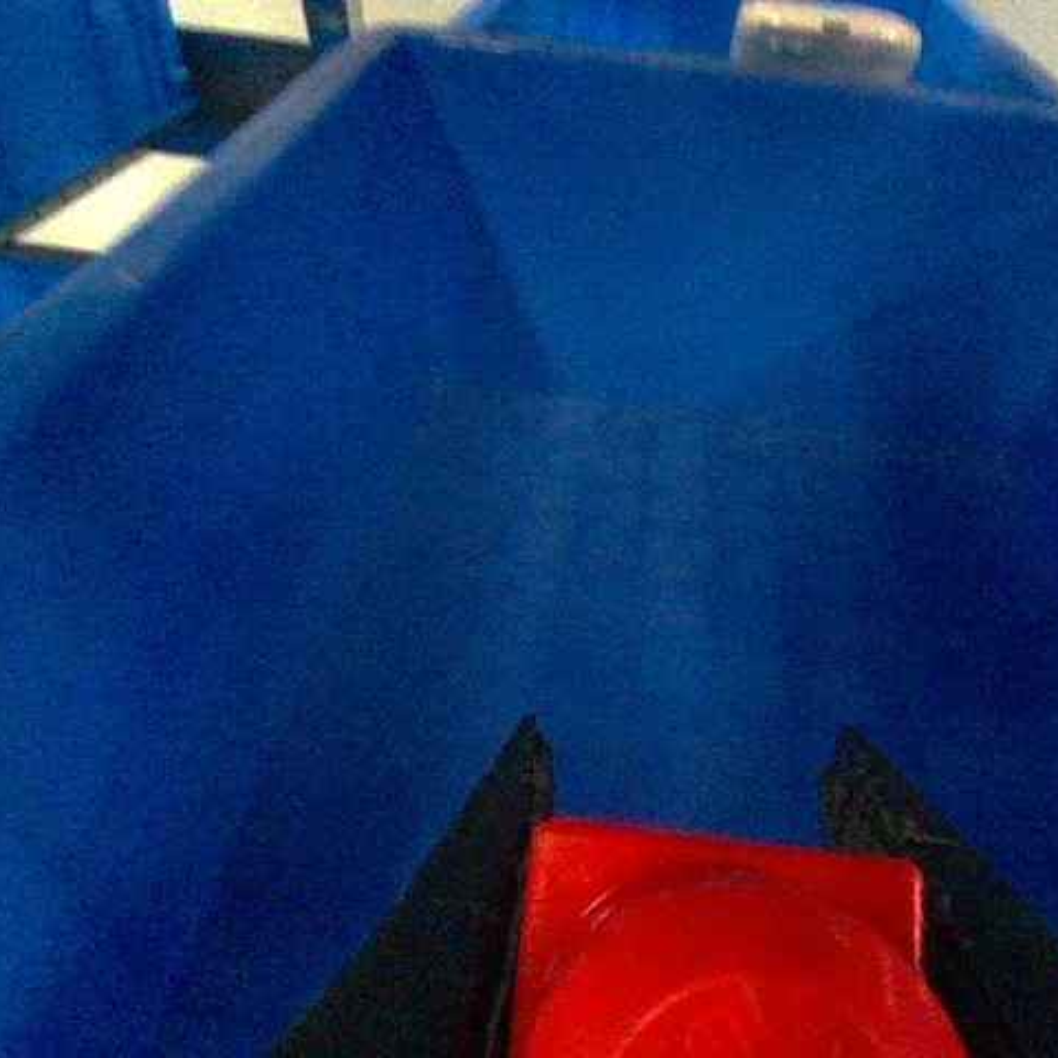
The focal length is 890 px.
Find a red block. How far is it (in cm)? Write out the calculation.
Pixel: (732, 937)
Endpoints: (521, 937), (922, 937)
Apparent size = 922 - 521 = 401 px
True size: about 3.2 cm
Depth = focal length * true size / apparent size = 890 * 3.2 / 401 = 7.1 cm
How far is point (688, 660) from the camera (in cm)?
35.5
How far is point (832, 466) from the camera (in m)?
0.452
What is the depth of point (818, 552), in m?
0.406
